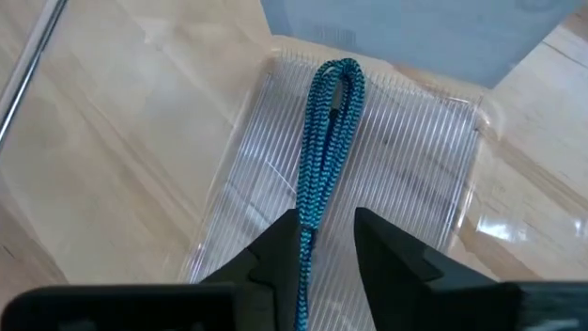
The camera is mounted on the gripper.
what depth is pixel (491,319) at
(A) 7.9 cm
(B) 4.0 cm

B

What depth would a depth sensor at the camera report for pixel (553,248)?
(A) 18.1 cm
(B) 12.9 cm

B

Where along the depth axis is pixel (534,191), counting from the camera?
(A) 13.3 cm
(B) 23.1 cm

A

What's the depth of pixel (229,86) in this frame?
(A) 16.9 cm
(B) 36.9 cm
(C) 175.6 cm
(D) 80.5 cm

A

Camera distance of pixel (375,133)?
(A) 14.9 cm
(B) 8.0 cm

A

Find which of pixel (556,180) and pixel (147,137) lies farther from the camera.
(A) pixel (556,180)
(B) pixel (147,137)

B

